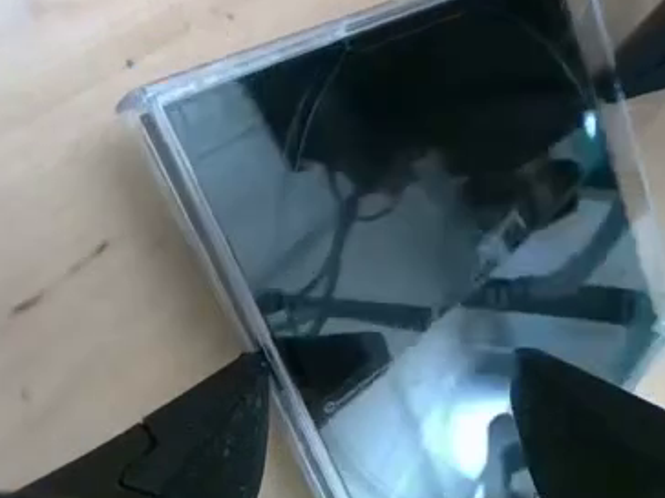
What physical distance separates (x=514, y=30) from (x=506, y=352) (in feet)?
0.287

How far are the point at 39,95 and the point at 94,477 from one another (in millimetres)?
82

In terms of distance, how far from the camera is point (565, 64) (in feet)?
0.578

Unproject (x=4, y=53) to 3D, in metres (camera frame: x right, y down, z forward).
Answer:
(-0.061, -0.037, 0.110)

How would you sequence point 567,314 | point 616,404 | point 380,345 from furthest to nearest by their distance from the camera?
1. point 567,314
2. point 380,345
3. point 616,404

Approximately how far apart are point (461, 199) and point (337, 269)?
0.136 ft

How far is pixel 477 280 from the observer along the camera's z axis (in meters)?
0.151

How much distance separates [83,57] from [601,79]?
150mm

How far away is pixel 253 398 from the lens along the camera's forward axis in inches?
3.46

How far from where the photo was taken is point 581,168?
0.180 meters

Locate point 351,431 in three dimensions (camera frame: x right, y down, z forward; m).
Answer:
(0.004, 0.040, 0.127)

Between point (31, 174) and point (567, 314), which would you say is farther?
point (567, 314)

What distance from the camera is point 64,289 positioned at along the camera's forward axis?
0.374 ft

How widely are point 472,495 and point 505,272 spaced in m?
0.057

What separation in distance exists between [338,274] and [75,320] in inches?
2.14

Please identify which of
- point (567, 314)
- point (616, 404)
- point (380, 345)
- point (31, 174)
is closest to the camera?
point (616, 404)

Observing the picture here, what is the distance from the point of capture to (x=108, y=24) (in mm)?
120

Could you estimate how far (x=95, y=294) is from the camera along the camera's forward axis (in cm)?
11.7

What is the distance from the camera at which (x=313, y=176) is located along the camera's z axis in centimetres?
12.6

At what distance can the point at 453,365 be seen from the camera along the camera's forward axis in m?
0.145

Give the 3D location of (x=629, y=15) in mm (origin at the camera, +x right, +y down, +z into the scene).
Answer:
(107, -84, 217)

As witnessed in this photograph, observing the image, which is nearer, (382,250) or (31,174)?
(31,174)

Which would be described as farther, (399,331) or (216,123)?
(399,331)
